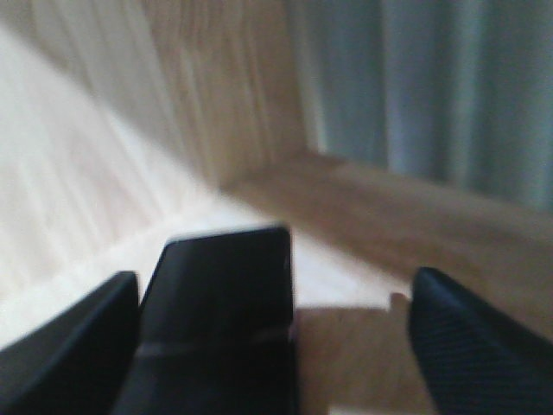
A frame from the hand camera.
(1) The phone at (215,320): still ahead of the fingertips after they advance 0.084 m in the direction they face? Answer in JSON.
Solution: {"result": false}
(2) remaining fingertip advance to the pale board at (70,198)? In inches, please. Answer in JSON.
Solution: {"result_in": 5}
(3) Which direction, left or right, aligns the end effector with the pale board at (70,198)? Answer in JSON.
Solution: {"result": "left"}
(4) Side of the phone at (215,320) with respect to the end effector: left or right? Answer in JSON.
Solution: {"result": "left"}
